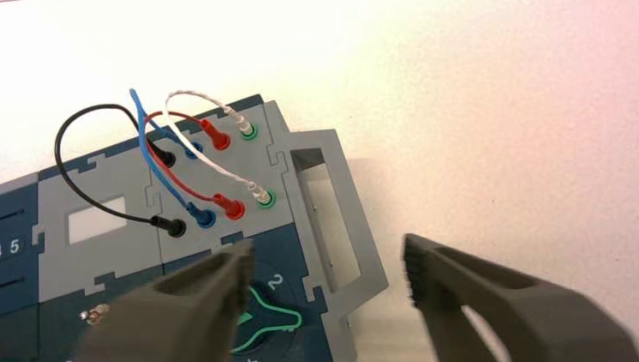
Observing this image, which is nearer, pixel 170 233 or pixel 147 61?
pixel 170 233

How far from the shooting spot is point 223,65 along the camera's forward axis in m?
0.353

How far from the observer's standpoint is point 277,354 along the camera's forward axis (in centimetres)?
22.7

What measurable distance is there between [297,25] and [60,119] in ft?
0.836

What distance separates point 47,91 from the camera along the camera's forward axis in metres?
0.366

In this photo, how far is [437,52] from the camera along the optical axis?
1.146 ft

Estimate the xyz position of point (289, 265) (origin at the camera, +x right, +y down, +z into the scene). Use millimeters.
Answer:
(-21, 57, 243)

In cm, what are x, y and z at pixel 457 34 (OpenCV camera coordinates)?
(13.3, -14.1, 35.3)

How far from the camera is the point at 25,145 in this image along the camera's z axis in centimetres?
34.8

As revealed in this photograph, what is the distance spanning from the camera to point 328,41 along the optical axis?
0.360m

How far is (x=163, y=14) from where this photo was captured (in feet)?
1.250

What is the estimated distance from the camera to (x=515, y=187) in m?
0.299

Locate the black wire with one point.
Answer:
(58, 155)

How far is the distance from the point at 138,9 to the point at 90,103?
118 mm

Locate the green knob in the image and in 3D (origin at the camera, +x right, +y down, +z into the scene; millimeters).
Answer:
(265, 318), at (-35, 89, 233)

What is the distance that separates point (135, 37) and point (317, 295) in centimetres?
32.7

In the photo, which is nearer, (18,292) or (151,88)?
(18,292)

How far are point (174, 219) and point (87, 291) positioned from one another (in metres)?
0.081

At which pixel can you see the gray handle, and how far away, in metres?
(331, 215), 0.308 metres

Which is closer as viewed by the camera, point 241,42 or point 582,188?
point 582,188
